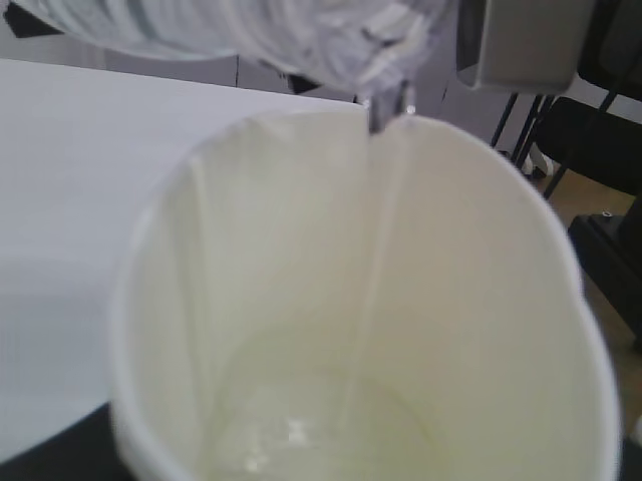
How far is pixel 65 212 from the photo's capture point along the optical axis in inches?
11.48

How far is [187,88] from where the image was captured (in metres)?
0.461

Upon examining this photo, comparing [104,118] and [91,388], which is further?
[104,118]

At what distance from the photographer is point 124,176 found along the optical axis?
332mm

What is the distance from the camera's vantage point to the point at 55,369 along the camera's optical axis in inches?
8.32

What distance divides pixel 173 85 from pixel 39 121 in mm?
128

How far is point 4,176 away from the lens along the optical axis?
12.13 inches

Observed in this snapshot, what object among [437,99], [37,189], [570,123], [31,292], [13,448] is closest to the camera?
[13,448]

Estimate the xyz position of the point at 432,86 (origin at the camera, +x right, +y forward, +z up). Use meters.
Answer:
(0.396, 1.759, 0.490)

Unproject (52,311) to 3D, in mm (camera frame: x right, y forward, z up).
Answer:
(-127, 235, -41)

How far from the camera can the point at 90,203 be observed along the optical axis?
30.3cm

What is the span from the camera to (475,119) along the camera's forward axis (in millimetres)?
1836

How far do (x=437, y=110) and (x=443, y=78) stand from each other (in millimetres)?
122

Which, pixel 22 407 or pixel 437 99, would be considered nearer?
pixel 22 407

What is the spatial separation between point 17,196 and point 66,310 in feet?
0.330

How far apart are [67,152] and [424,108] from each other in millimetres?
1624

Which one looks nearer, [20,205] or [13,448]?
[13,448]

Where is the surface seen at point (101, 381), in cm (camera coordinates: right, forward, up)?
(-9.3, 21.0, -6.6)

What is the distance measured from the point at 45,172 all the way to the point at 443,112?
1.661m

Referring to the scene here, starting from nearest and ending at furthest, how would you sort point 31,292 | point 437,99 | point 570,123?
point 31,292
point 570,123
point 437,99

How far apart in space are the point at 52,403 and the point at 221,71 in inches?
56.10

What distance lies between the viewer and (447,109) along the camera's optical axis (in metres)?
1.805

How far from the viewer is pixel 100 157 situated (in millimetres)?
345
